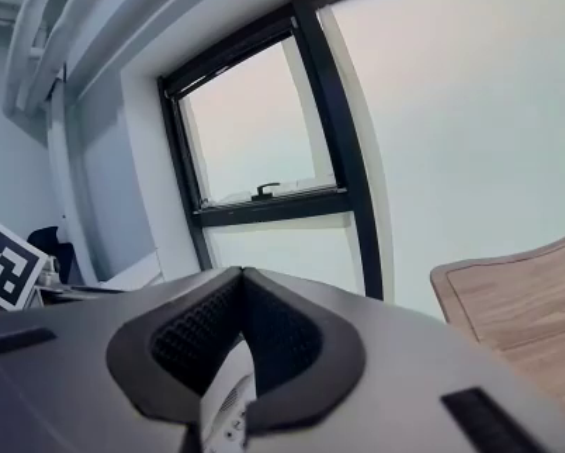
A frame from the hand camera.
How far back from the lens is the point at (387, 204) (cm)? The point at (387, 204) sits about 89.0 cm away.
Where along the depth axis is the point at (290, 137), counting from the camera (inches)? It's 36.6 in away.
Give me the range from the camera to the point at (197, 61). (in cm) It's about 85.3 cm away.
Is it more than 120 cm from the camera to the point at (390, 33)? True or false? false
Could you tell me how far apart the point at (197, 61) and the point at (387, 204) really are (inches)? Just about 47.3 in.
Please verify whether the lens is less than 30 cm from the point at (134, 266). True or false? false
